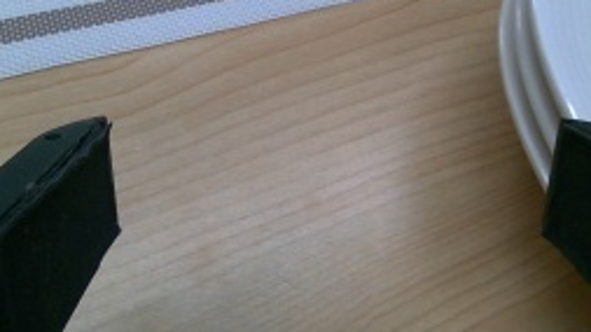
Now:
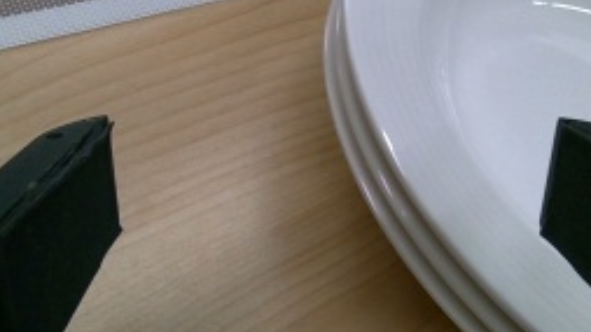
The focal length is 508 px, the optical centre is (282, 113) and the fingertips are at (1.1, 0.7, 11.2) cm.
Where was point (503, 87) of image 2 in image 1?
out of view
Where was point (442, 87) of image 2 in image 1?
out of view
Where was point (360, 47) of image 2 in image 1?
[551, 40]
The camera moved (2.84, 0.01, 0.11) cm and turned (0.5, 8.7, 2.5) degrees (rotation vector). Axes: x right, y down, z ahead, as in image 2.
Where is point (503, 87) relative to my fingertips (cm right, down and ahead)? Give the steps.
Match in image 1: out of view, so can't triangulate
Depth by eye ≈ 18.6 cm
Right of the camera = (x − centre x) × depth / focal length = (503 − 282) × 18.6 / 508 = 8.1 cm
Down from the camera = (y − centre y) × depth / focal length = (87 − 113) × 18.6 / 508 = -1.0 cm
Offset = (right, down, depth) − fingertips = (8.1, -1.0, 18.6) − (1.1, 0.7, 11.2) = (7.0, -1.7, 7.4) cm
Would closing now pinch that exact spot? no
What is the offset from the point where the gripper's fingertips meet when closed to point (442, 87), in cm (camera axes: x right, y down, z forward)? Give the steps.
Match in image 1: out of view, so can't triangulate
Depth by eye ≈ 16.3 cm
Right of the camera = (x − centre x) × depth / focal length = (442 − 282) × 16.3 / 508 = 5.1 cm
Down from the camera = (y − centre y) × depth / focal length = (87 − 113) × 16.3 / 508 = -0.8 cm
Offset = (right, down, depth) − fingertips = (5.1, -0.8, 16.3) − (1.1, 0.7, 11.2) = (4.0, -1.5, 5.1) cm
Would closing now pinch that exact spot? no
